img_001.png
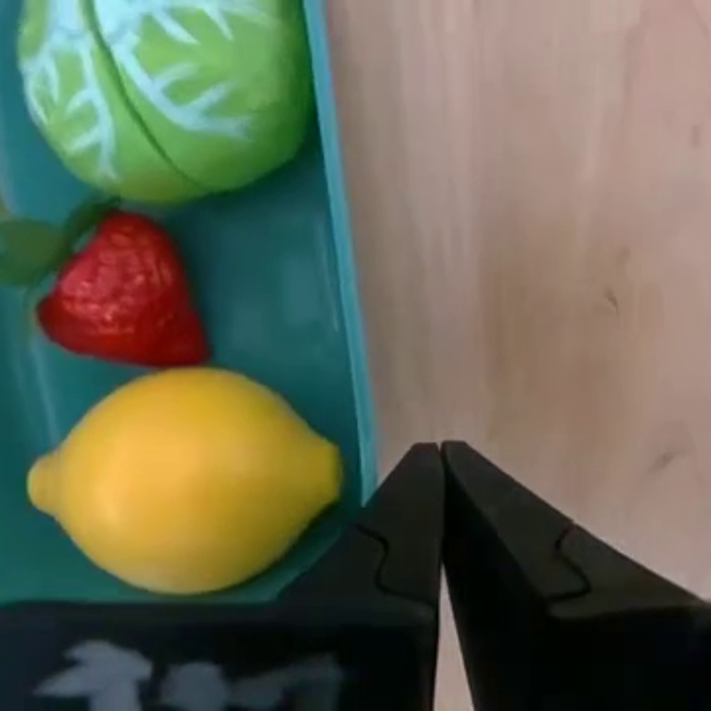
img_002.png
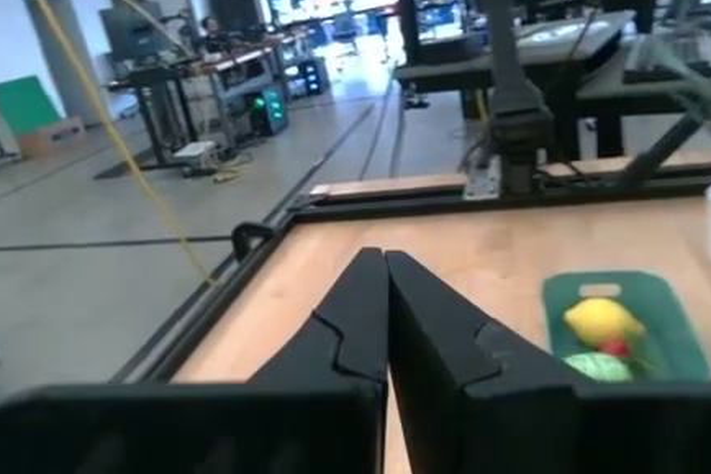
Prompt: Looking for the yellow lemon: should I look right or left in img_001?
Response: Left

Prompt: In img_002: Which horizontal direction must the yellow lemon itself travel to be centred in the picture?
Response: Left

